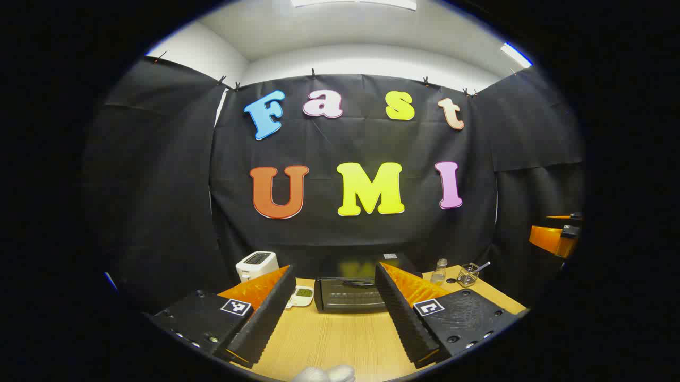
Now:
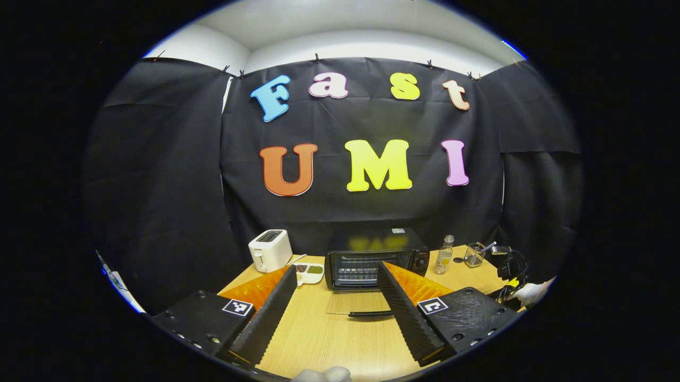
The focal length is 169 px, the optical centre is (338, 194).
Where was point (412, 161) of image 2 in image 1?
[405, 184]
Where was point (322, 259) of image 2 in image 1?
[312, 281]
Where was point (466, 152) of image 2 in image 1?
[460, 173]
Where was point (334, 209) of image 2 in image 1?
[325, 233]
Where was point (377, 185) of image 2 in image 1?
[369, 210]
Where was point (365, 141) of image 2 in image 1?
[358, 164]
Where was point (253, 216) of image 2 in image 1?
[241, 237]
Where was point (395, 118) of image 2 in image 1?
[389, 140]
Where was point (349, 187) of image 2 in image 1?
[340, 211]
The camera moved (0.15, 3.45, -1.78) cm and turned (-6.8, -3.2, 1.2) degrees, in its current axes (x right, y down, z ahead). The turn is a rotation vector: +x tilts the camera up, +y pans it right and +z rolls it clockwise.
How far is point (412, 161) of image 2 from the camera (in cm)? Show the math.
In image 1: (405, 184)
Lens distortion: too large to triangulate
Depth by eye ≈ 81.3 cm
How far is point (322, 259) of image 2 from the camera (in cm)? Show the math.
In image 1: (312, 281)
Lens distortion: too large to triangulate
Depth by eye ≈ 74.4 cm
